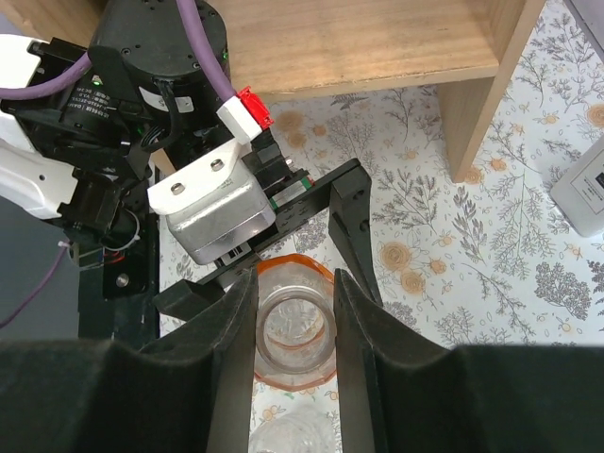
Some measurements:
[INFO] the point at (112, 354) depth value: 0.034 meters
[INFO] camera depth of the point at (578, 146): 0.502 meters
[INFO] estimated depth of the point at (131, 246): 0.558 meters
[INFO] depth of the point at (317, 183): 0.210 meters
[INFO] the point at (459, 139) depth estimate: 0.468 meters
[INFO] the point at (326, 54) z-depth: 0.357 meters
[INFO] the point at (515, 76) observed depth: 0.560 meters
